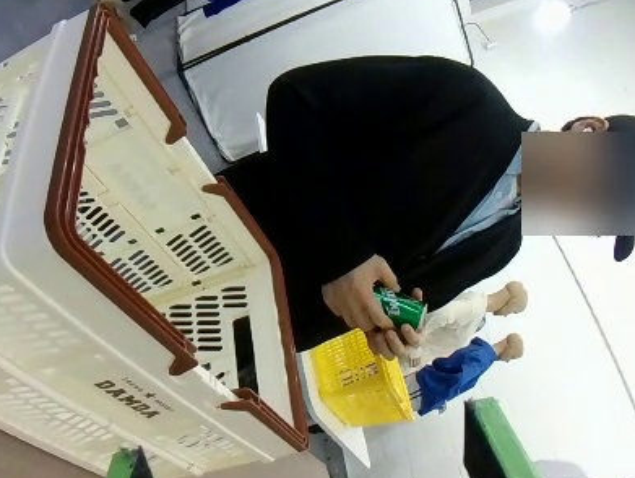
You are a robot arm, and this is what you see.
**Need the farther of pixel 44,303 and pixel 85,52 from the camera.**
pixel 85,52

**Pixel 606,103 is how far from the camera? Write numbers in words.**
three hundred ninety-seven centimetres

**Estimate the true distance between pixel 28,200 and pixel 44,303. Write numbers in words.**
six centimetres

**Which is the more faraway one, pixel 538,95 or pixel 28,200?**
pixel 538,95

